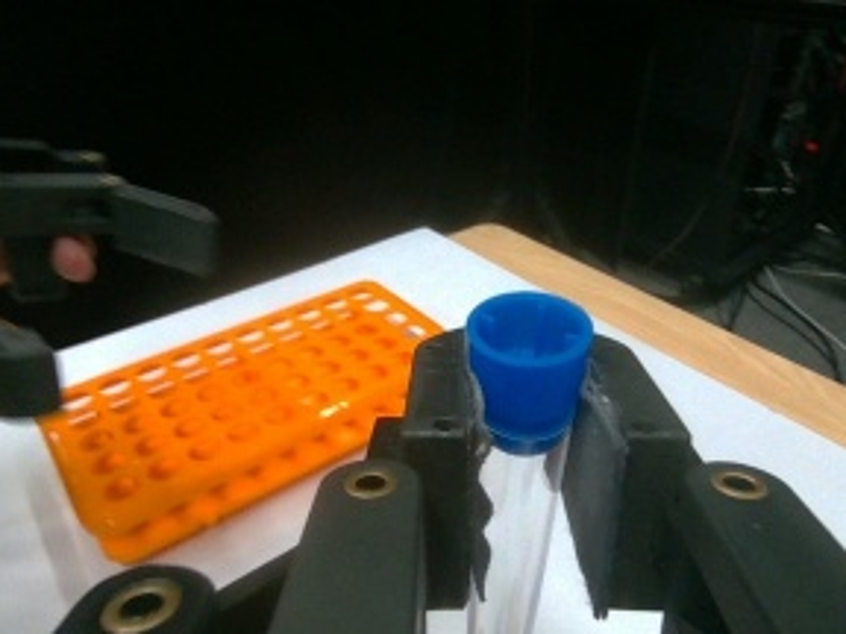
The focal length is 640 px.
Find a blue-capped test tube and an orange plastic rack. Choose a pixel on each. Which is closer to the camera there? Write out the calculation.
Blue-capped test tube: at (530, 330), depth ≈ 8.5 cm
Orange plastic rack: at (183, 432), depth ≈ 36.6 cm
Compare the depths: 8.5 < 36.6
Closer to the camera: blue-capped test tube
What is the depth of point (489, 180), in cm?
168.9
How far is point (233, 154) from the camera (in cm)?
111.1
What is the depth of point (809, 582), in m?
0.05
